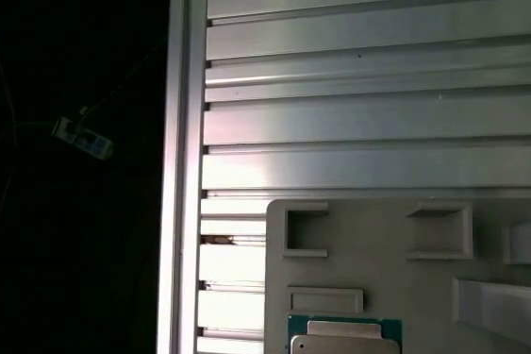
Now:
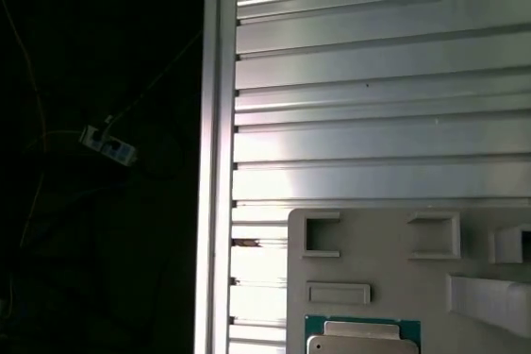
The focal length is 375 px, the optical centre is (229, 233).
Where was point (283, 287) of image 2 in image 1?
[260, 292]
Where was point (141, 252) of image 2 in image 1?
[117, 251]
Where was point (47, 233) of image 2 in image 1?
[17, 231]
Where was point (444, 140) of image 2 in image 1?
[449, 119]
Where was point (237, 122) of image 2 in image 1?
[208, 98]
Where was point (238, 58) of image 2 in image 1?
[209, 23]
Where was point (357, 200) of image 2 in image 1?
[348, 190]
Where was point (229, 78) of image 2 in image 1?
[199, 48]
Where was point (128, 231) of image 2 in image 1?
[104, 229]
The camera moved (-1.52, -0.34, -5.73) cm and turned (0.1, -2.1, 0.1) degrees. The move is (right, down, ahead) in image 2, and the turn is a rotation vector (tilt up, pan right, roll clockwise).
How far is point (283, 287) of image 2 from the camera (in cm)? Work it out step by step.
Same point in image 1: (260, 292)
Lens distortion: small
With the camera's turn undone = (260, 292) rotated by (-0.1, 2.1, -0.1) degrees = (274, 293)
Disparity in x = 274 - 283 = -9 px, too small to triangulate
Depth by eye ~ 36.9 cm
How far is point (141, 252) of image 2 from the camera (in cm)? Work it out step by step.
Same point in image 1: (117, 251)
Lens distortion: small
With the camera's turn undone = (117, 251) rotated by (-0.1, 2.1, -0.1) degrees = (132, 252)
Disparity in x = 132 - 141 = -9 px, too small to triangulate
Depth by eye ~ 121.2 cm
